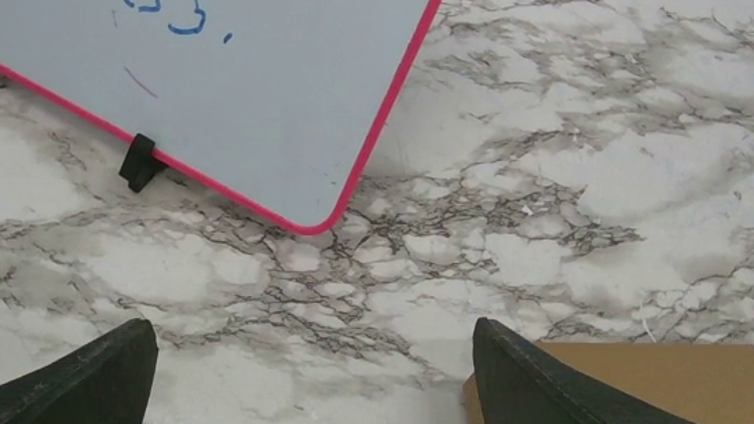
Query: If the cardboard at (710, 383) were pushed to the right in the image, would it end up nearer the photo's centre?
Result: no
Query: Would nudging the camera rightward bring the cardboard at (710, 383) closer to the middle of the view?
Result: yes
